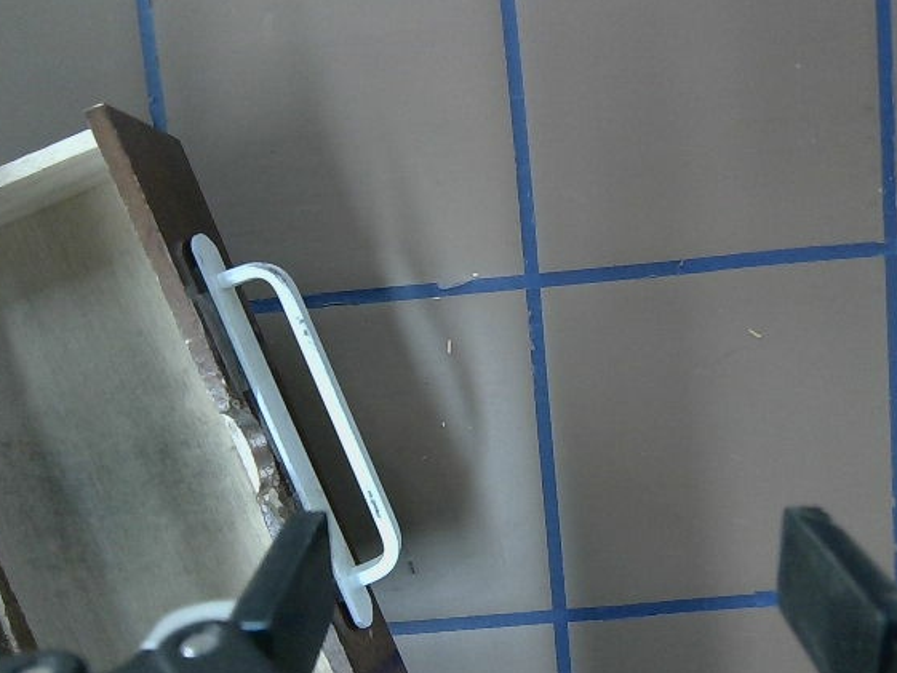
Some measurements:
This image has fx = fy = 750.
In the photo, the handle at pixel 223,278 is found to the left of the gripper.
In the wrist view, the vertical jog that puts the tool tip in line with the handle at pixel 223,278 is 3.0 centimeters up.
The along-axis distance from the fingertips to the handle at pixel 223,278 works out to 19.5 centimeters.
